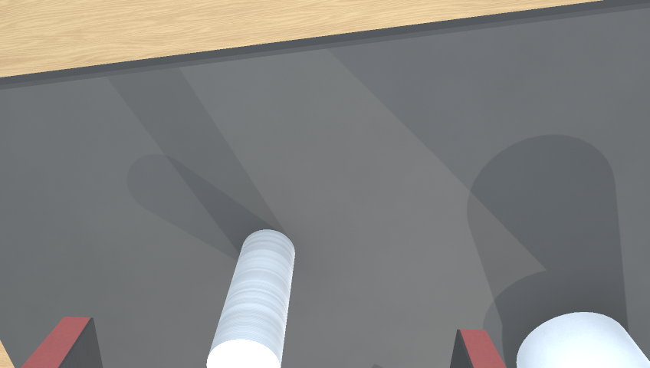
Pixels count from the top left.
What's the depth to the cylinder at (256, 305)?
~21.9 centimeters
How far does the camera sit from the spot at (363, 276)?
~29.1 centimeters
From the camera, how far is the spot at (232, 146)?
~25.8 centimeters
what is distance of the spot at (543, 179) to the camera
~26.3 centimeters
